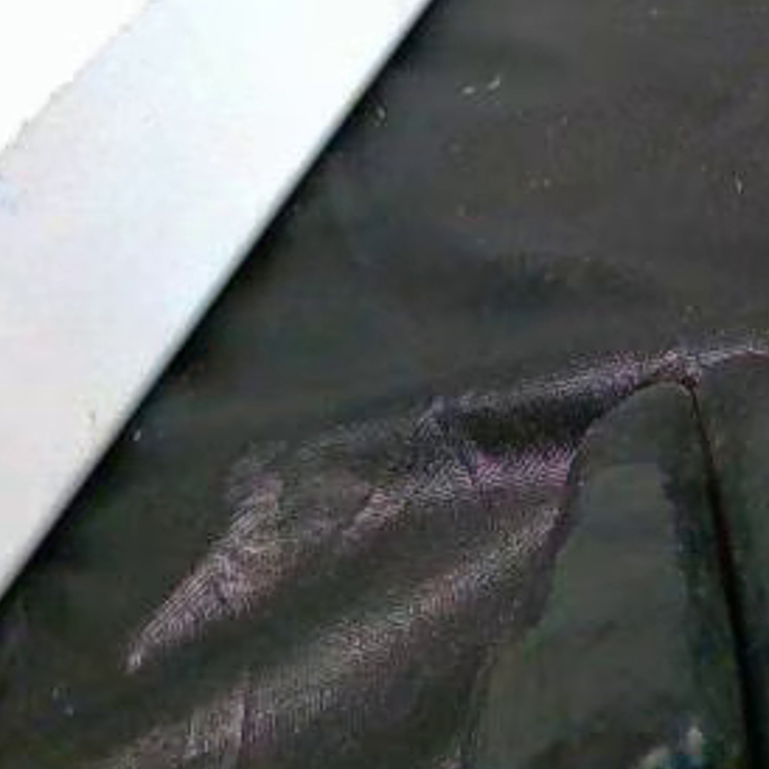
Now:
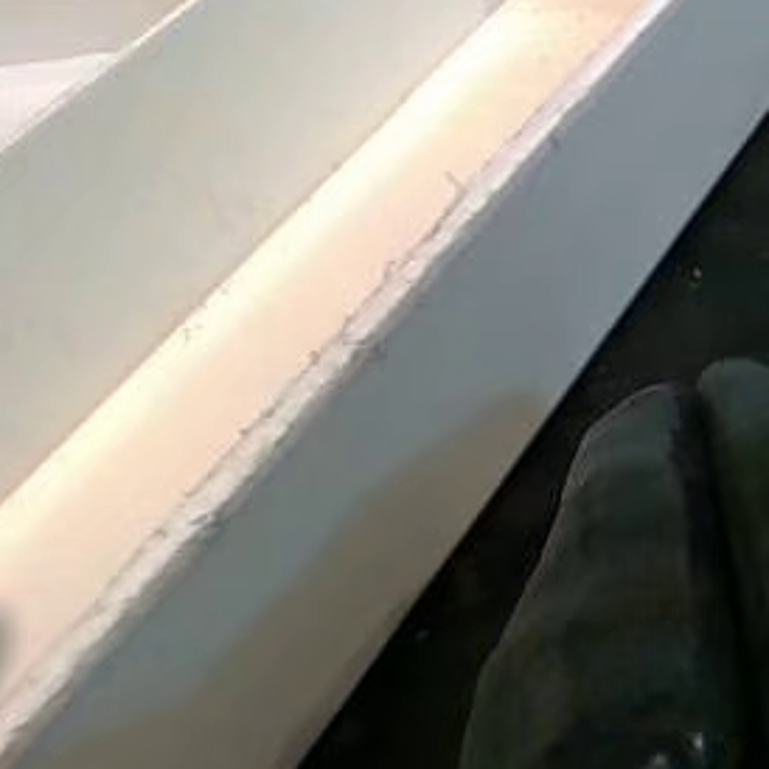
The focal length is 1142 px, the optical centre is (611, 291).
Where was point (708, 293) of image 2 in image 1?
[405, 106]
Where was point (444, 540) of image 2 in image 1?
[166, 328]
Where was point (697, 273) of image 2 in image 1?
[396, 94]
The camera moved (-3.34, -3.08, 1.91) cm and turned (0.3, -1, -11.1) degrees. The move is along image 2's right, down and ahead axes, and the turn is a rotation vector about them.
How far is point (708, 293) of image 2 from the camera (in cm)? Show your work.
In image 1: (405, 106)
Lens distortion: small
Without the rotation = (405, 106) rotated by (-0.3, 1, 11.1) degrees = (464, 78)
Shift in x = 464 - 708 = -244 px
Pixels from centre = 464 - 611 = -147 px
Depth = (focal length * move right - pixels from centre * move ahead) / shift = (1142 * (-3.34) - (-147) * 1.91) / (-244) = (-3814.28 - (-280.77)) / (-244) = -3533.51 / (-244) = 14.5 cm
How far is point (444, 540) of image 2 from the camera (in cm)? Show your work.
In image 1: (166, 328)
Lens distortion: small
Without the rotation = (166, 328) rotated by (-0.3, 1, 11.1) degrees = (189, 250)
Shift in y = 250 - 540 = -290 px
Pixels from centre = 250 - 291 = -41 px
Depth = (focal length * move down - pixels from centre * move ahead) / shift = (1142 * (-3.08) - (-41) * 1.91) / (-290) = (-3517.36 - (-78.31)) / (-290) = -3439.05 / (-290) = 11.9 cm
